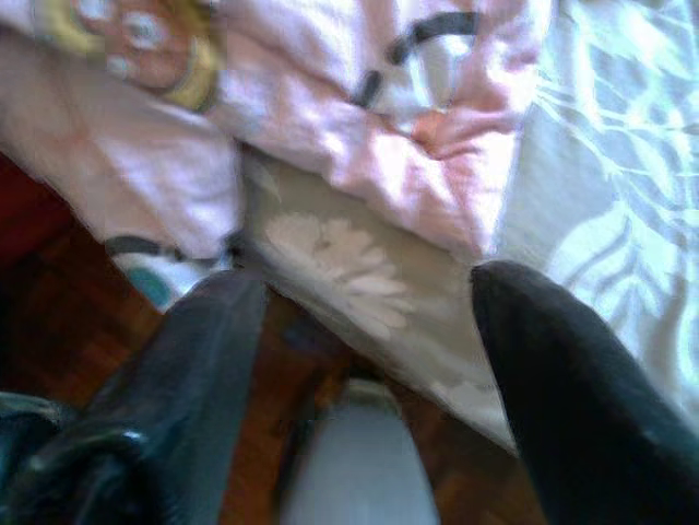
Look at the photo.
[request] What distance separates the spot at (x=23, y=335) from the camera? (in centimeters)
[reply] 88.2 cm
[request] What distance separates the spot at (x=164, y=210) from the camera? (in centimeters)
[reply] 25.0 cm
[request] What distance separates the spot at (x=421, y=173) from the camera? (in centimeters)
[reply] 22.6 cm
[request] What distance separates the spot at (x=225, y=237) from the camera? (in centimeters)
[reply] 27.4 cm
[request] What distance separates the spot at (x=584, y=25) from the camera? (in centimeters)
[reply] 28.5 cm
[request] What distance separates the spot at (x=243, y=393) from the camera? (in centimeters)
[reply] 8.3 cm
